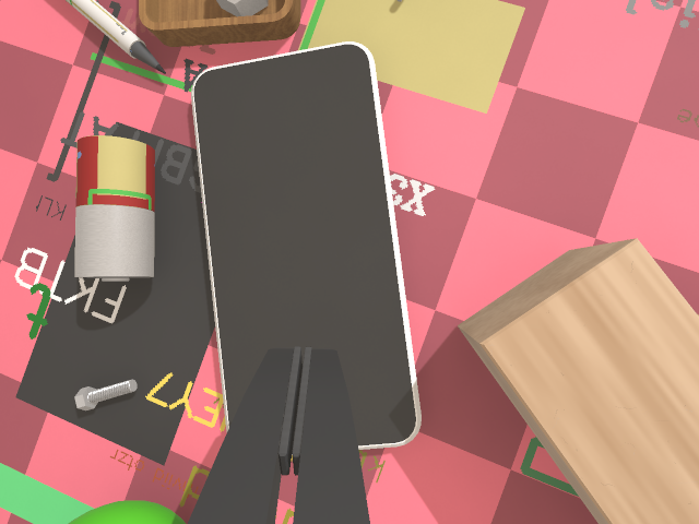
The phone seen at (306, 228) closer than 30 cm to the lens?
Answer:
yes
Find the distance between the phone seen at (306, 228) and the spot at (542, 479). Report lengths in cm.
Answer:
12.3
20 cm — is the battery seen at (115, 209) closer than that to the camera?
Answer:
yes
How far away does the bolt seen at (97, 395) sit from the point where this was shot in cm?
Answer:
16.3
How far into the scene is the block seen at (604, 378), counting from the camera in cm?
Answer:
10.6
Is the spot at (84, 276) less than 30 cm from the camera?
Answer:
yes
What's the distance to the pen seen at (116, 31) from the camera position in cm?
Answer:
16.7
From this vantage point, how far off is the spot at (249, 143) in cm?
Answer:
15.8
